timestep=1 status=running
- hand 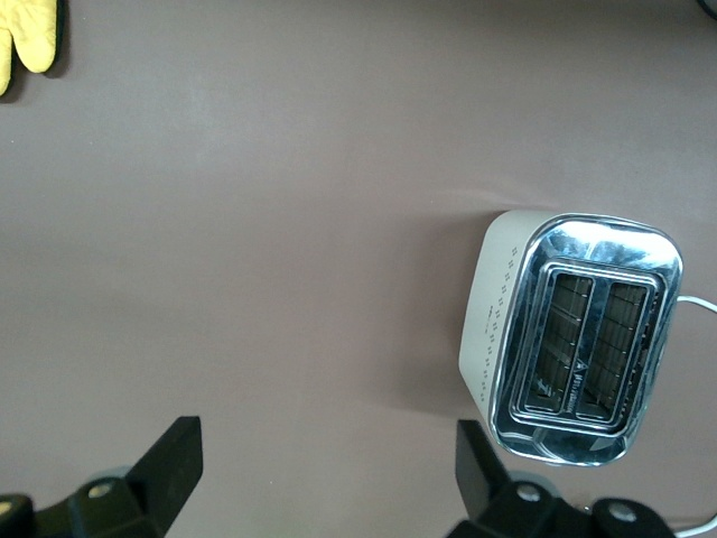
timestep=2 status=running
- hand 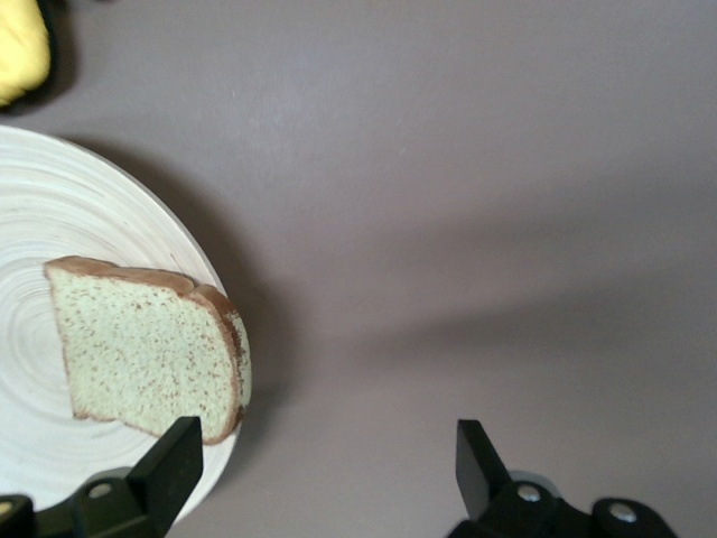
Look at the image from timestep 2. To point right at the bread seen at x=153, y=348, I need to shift 4.6 inches left and 0.0 inches up.
